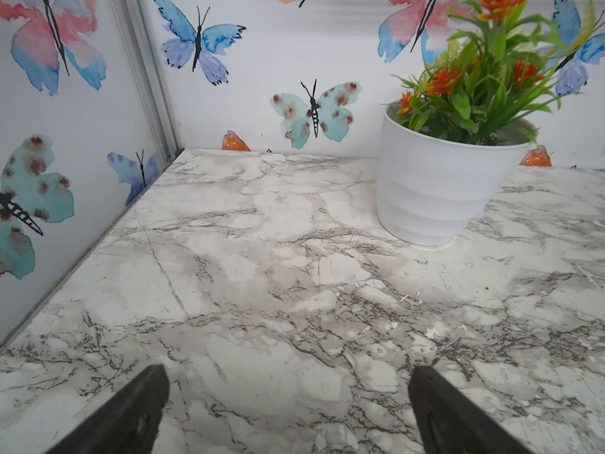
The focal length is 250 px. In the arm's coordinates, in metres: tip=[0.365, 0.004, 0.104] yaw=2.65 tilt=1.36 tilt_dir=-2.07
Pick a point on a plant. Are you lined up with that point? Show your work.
Plant: pixel (484, 84)
Spot straight below the gripper: (283, 450)
Gap right in the picture ≈ 0.150 m
Gap up in the picture ≈ 0.172 m
Picture right, in the arm's axes = (cos(yaw), sin(yaw)) = (cos(2.65), sin(2.65)) = (-0.882, 0.472)
Picture up, in the arm's axes = (-sin(yaw), cos(yaw)) = (-0.472, -0.882)
Move = gap right × picture right + gap up × picture up = 0.150 × (-0.882, 0.472) + 0.172 × (-0.472, -0.882) = (-0.213, -0.081) m
Target = tip + move = (0.365, 0.004) + (-0.213, -0.081) = (0.152, -0.077) m
Distance to move = √((-0.213)² + (-0.081)²) = 0.228 m
Lined up (within 0.02 m)? 0.228 ≥ 0.02, so no
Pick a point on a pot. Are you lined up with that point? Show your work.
Pot: pixel (439, 178)
Spot straight below the gripper: (283, 450)
Gap right in the picture ≈ 0.133 m
Gap up in the picture ≈ 0.155 m
Picture right, in the arm's axes = (cos(yaw), sin(yaw)) = (cos(2.65), sin(2.65)) = (-0.882, 0.472)
Picture up, in the arm's axes = (-sin(yaw), cos(yaw)) = (-0.472, -0.882)
Move = gap right × picture right + gap up × picture up = 0.133 × (-0.882, 0.472) + 0.155 × (-0.472, -0.882) = (-0.190, -0.074) m
Target = tip + move = (0.365, 0.004) + (-0.190, -0.074) = (0.175, -0.070) m
Distance to move = √((-0.190)² + (-0.074)²) = 0.204 m
Lined up (within 0.02 m)? 0.204 ≥ 0.02, so no
